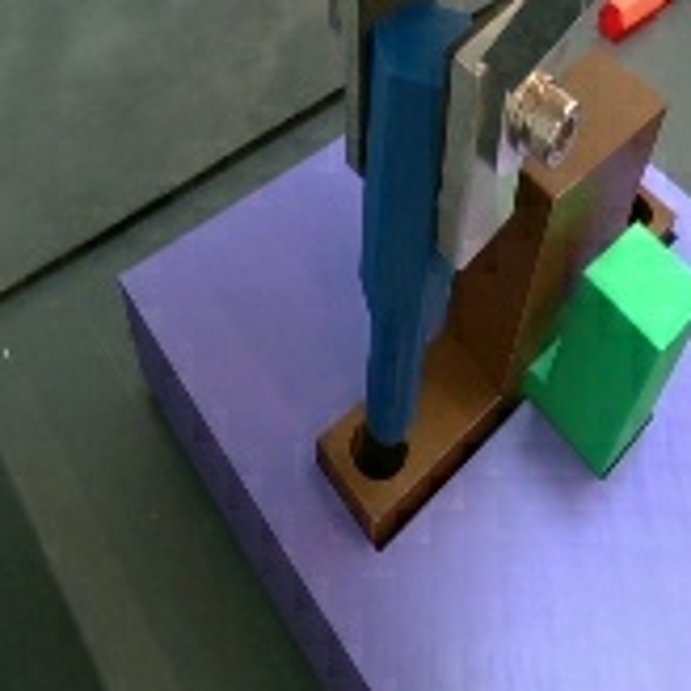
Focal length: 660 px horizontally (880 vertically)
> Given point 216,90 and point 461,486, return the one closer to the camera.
point 461,486
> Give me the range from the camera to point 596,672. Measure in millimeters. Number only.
197
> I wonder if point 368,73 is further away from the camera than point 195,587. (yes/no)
No
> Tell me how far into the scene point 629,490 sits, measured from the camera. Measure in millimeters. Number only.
228
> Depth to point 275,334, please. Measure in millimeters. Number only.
255
